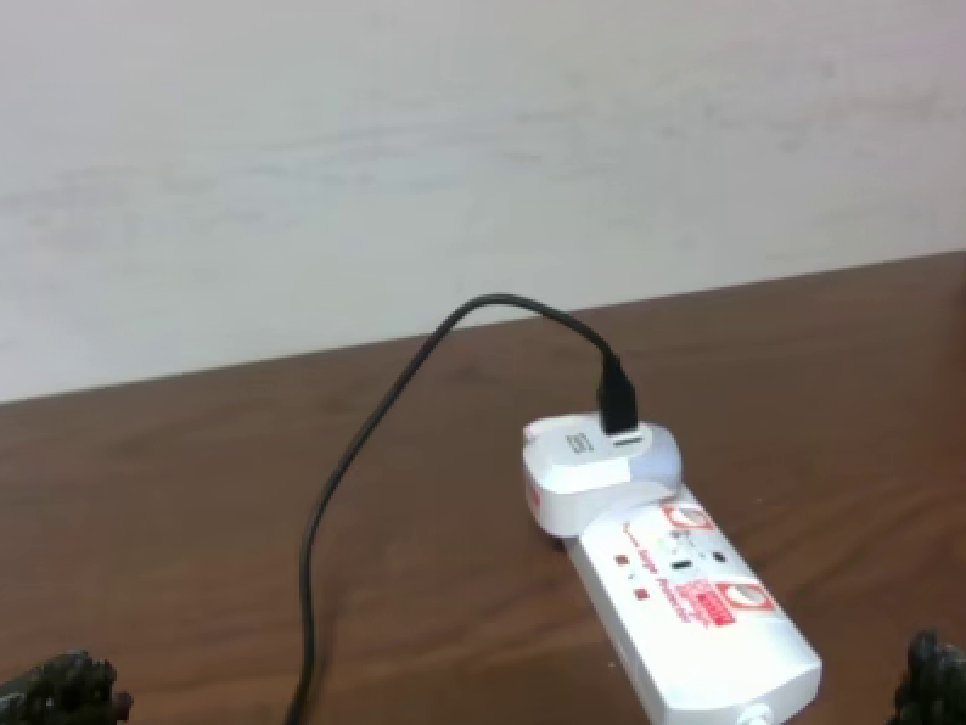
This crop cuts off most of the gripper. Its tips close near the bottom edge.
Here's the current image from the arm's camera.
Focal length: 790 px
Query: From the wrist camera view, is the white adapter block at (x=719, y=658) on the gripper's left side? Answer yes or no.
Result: No.
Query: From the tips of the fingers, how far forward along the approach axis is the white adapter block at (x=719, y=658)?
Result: ~0.153 m.
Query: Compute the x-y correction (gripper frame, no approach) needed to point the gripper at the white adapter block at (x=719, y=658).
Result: Right 0.083 m and down 0.120 m.
